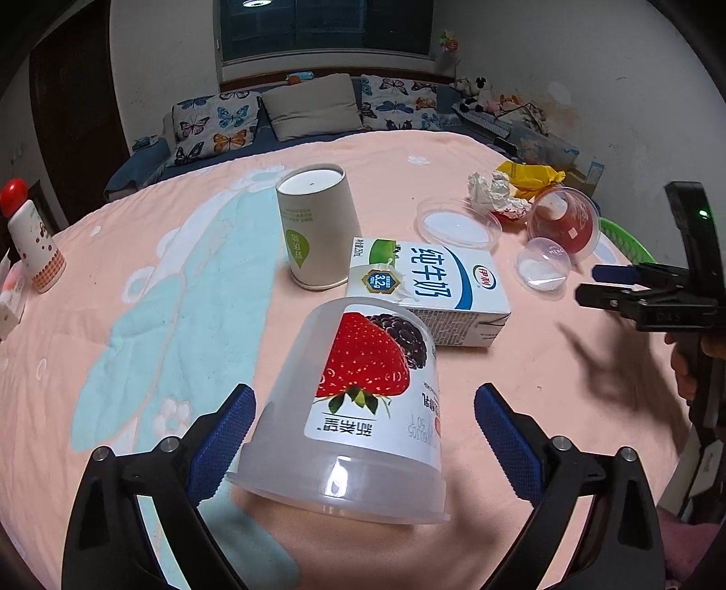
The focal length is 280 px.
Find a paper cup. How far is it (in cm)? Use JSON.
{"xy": [321, 226], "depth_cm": 19.0}
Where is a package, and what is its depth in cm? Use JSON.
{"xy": [452, 287], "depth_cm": 17.4}
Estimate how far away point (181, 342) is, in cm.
19.1
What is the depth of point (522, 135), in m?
1.330
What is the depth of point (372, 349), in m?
0.104
